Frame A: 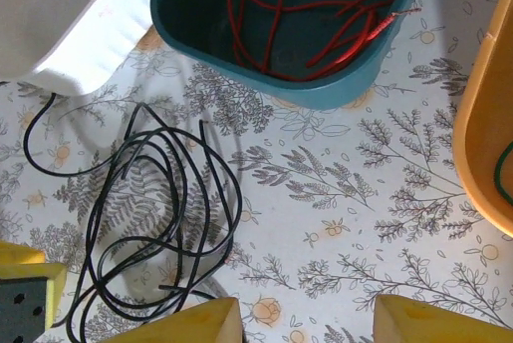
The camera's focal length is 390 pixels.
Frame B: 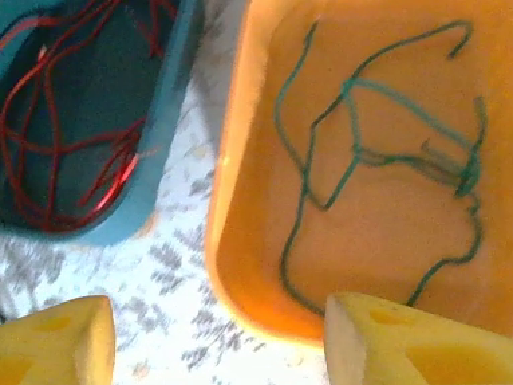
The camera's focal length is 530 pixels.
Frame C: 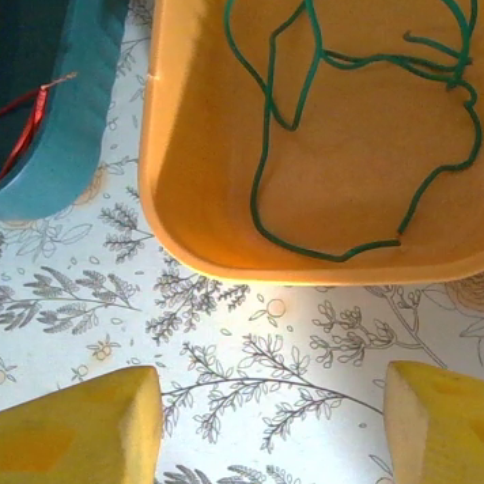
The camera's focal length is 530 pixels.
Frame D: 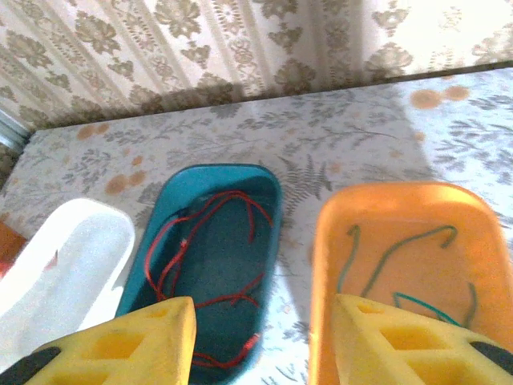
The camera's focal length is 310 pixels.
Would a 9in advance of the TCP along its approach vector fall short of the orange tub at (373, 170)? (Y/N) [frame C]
N
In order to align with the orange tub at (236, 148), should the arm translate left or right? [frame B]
right
